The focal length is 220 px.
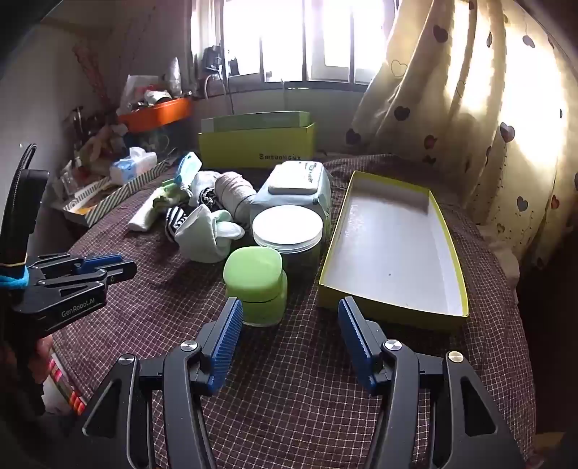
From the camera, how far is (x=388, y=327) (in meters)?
0.186

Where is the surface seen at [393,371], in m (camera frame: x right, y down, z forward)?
(0.036, 0.043, 0.061)

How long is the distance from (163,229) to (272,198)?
0.194 meters

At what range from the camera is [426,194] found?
0.347 meters

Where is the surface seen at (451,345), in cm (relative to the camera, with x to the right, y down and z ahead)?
(16.2, 10.0, 16.0)

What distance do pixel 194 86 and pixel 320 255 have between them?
78.2 centimetres

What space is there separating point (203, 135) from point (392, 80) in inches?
20.46

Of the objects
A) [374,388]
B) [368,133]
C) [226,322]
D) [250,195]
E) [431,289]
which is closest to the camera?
[374,388]

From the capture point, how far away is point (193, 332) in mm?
188

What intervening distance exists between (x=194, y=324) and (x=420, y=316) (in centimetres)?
21.0

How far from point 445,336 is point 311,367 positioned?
0.141m

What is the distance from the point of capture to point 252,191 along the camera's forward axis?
29.4 cm

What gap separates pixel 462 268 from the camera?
0.763 ft

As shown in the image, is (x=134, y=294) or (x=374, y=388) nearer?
(x=374, y=388)

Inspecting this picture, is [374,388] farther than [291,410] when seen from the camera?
No

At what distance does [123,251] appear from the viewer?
11.26 inches

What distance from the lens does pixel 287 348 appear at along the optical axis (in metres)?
0.180

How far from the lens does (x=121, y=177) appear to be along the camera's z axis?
48.1 cm

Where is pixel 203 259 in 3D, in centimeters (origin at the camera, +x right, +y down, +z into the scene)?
(-10.2, 1.8, 25.6)

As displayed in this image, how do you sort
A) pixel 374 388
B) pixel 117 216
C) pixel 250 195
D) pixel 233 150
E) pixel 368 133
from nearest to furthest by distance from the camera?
pixel 374 388
pixel 250 195
pixel 117 216
pixel 233 150
pixel 368 133

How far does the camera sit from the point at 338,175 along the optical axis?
0.421 m

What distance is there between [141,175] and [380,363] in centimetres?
64.8

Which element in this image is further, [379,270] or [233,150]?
[233,150]
